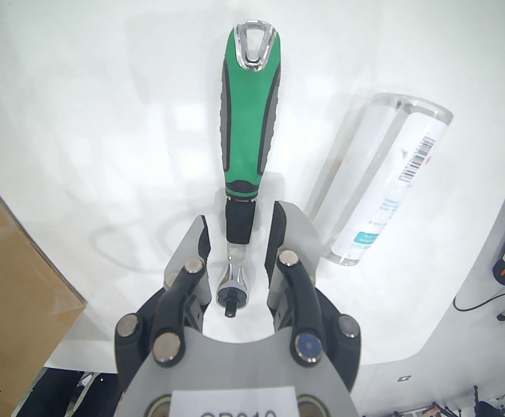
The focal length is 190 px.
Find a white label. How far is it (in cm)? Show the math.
Position in the image: (277, 401)
Edges: (171, 401), (296, 401)
Size in the image = 296 - 171 = 125 px
Actual size ≈ 3.5 cm
Distance from the camera = focal length * actual size / size in the image = 190 * 3.5 / 125 = 5.3 cm
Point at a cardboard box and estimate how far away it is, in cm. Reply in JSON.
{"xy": [39, 306], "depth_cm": 18.1}
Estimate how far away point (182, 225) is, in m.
0.164
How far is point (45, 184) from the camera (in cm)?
15.1
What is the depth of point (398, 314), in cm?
20.7
